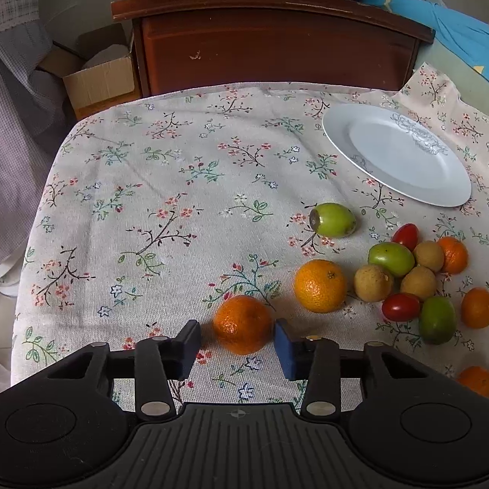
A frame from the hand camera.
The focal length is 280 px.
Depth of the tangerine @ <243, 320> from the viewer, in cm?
14.6 centimetres
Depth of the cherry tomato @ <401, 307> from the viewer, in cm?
16.1 centimetres
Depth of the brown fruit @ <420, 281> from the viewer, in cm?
16.7 centimetres
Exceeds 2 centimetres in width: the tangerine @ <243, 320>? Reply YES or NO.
YES
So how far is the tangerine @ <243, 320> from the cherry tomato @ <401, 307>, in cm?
10.5 centimetres
